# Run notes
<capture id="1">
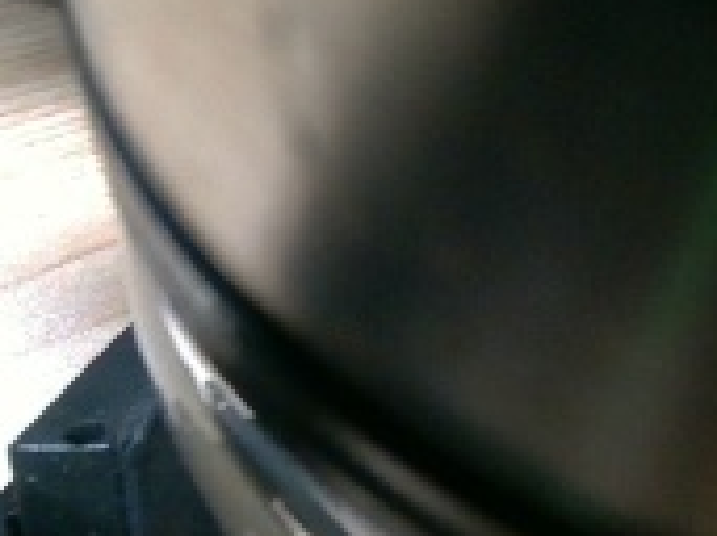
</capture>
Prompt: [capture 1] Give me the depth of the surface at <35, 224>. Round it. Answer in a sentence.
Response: Along the camera's viewing axis, the surface at <35, 224> is 14 centimeters out.

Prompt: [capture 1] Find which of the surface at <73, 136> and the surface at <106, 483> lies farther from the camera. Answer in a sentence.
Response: In terms of distance to the camera, between the surface at <73, 136> and the surface at <106, 483> the larger belongs to the surface at <73, 136>.

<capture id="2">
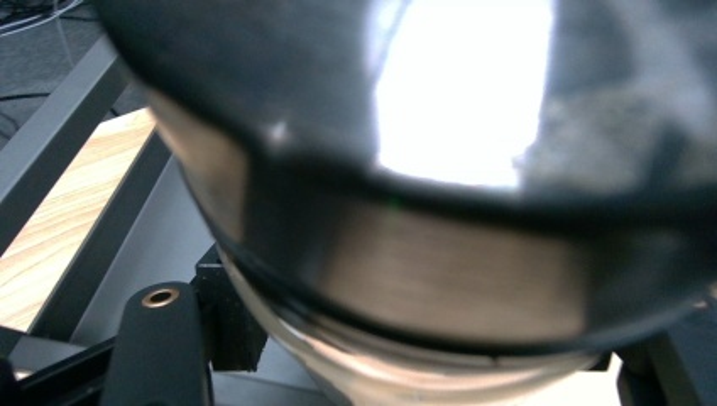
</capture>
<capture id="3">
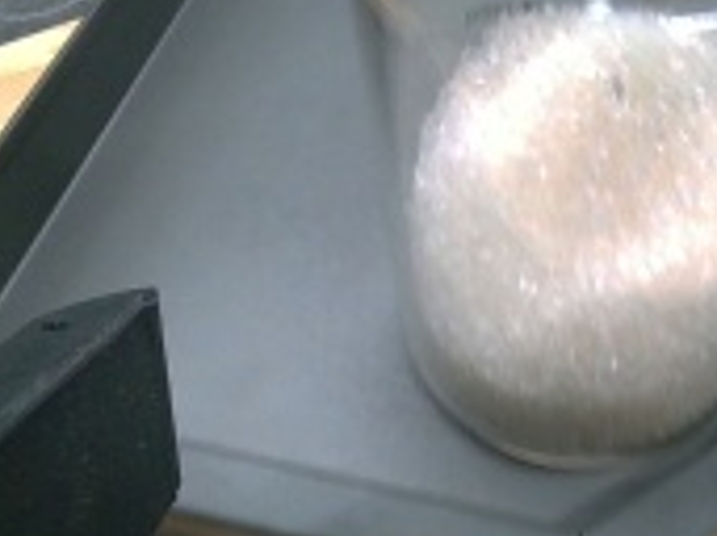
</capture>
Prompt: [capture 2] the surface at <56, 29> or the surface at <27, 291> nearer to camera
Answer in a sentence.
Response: Checking the surface at <56, 29> against the surface at <27, 291>, the one with less depth is the surface at <27, 291>.

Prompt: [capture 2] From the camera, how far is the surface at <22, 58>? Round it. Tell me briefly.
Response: The depth of the surface at <22, 58> is 127 centimeters.

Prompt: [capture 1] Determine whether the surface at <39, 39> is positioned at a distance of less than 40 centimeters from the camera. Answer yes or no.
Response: yes

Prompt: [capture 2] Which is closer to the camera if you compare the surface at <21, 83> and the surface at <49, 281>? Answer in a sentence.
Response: Of the surface at <21, 83> and the surface at <49, 281>, the one in front from the camera's view is the surface at <49, 281>.

